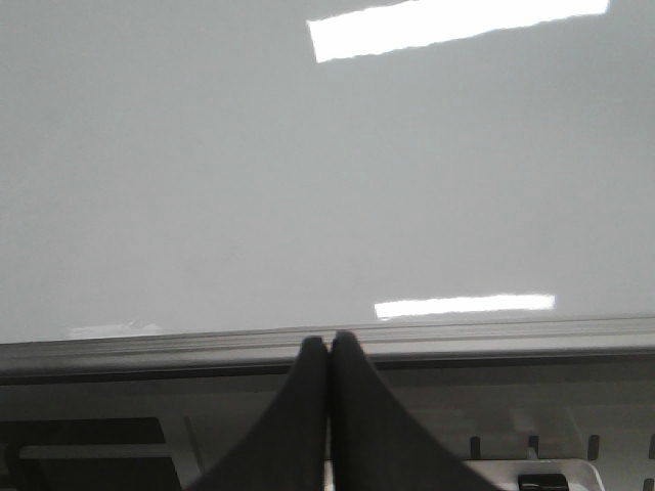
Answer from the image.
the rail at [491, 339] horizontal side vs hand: Right.
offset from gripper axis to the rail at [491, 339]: 3.6 inches right, then 3.2 inches down.
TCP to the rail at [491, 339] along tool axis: 5.6 inches.
